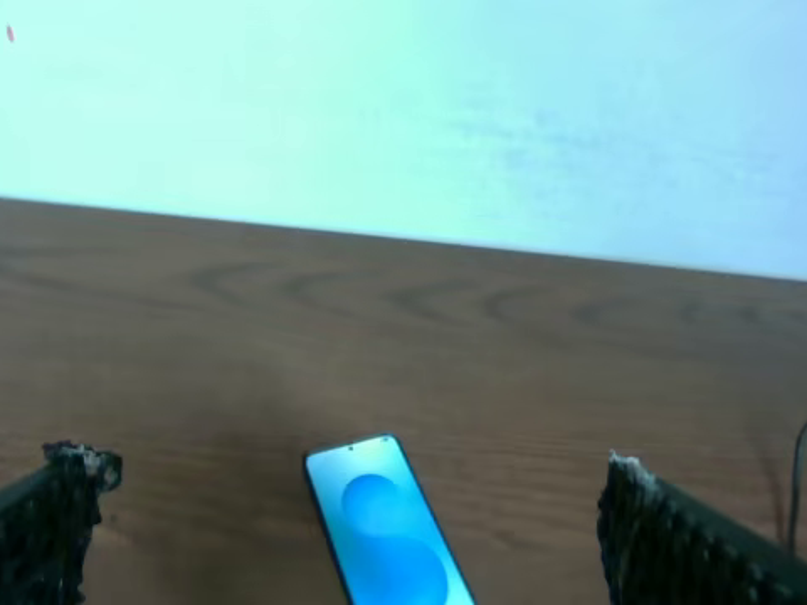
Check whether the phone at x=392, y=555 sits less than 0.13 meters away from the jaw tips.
no
